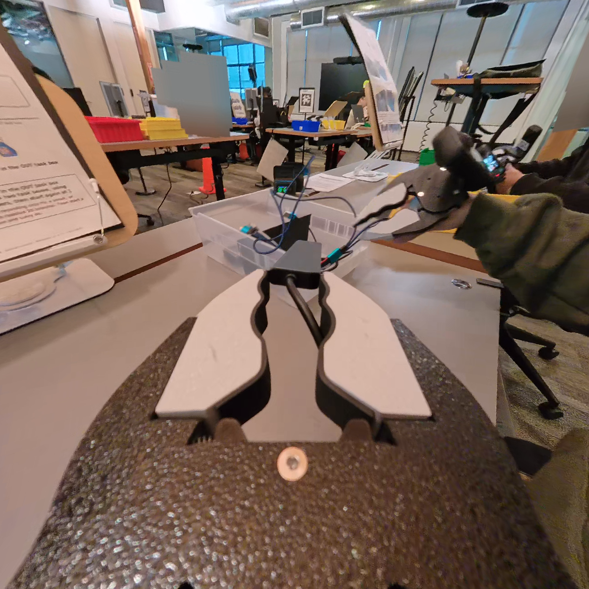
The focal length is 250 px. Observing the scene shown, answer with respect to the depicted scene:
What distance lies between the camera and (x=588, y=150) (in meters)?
0.720

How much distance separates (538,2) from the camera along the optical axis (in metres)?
4.764

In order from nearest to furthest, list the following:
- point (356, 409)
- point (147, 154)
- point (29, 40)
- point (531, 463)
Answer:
point (356, 409)
point (531, 463)
point (147, 154)
point (29, 40)

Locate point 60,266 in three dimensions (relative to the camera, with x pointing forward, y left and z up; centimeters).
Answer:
(44.7, 42.3, 5.1)

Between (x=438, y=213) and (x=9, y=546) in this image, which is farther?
(x=438, y=213)

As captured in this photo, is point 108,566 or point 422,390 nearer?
point 108,566

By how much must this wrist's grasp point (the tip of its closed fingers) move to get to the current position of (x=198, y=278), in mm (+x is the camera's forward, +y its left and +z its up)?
(328, 182, 21)

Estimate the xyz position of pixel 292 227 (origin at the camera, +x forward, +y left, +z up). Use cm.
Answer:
(51.3, 0.4, 13.9)

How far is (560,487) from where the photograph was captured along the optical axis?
21.6 centimetres

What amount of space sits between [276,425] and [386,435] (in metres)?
0.223

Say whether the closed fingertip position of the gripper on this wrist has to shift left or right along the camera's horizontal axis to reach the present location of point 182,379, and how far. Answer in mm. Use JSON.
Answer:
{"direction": "left", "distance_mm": 31}

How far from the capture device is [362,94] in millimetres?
4056

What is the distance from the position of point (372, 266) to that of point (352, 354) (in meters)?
0.475

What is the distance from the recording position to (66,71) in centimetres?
499.1

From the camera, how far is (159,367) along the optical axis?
0.073m

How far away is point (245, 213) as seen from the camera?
579 mm

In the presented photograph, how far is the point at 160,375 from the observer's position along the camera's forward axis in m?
0.071

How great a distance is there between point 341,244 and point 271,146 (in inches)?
128.51

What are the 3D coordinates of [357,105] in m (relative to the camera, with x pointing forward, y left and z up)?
(4.247, -1.083, 3.250)

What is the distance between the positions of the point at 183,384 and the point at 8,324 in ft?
1.550

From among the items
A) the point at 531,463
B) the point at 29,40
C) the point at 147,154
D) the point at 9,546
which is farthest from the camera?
the point at 29,40

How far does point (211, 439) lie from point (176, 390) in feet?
0.052

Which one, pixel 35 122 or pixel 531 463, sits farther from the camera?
pixel 35 122

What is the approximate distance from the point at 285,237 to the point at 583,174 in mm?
903

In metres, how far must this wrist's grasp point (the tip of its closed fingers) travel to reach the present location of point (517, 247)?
0.358

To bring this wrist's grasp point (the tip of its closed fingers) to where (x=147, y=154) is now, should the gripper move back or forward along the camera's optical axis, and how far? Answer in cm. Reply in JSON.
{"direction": "forward", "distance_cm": 166.6}

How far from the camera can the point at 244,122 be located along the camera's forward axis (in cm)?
482.8
